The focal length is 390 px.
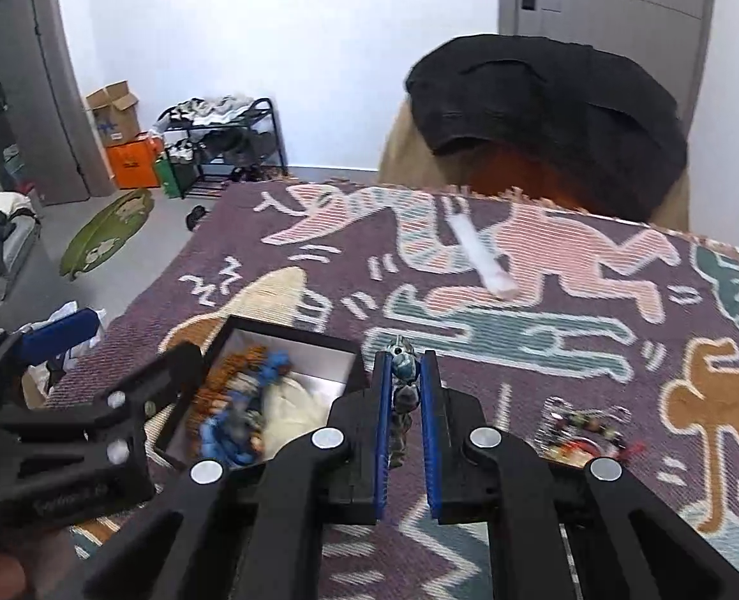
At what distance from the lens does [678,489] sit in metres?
0.19

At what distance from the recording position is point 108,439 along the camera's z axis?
0.306ft

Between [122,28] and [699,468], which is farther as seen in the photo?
[122,28]

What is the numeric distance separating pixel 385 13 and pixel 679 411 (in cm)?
162.3

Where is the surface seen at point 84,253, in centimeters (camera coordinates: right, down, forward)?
(-163.1, -21.7, 179.2)

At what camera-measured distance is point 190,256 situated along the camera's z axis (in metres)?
0.42

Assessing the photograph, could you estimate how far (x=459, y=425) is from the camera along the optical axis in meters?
0.09

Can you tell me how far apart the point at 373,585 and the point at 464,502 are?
0.599 ft

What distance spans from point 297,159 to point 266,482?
2.04 metres

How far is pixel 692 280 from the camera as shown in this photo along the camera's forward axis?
1.038 feet

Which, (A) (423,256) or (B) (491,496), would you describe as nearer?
(B) (491,496)

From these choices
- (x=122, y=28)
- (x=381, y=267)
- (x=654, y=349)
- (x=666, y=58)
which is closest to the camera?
(x=654, y=349)

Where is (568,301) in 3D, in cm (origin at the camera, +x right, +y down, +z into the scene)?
(18.3, 0.5, 32.9)

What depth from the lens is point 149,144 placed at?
1970 mm

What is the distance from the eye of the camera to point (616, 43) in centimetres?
104.2

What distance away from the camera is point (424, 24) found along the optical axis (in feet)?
4.13

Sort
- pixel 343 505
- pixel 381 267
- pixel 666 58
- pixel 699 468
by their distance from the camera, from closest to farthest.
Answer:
pixel 343 505 < pixel 699 468 < pixel 381 267 < pixel 666 58

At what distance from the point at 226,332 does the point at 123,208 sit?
2376 millimetres

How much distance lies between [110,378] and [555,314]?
41.5 cm

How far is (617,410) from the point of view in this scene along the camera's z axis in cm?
24.9

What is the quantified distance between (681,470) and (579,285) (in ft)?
0.67

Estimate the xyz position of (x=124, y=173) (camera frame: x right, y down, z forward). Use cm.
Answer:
(-166.3, -79.3, 216.2)

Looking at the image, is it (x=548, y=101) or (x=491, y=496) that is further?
(x=548, y=101)
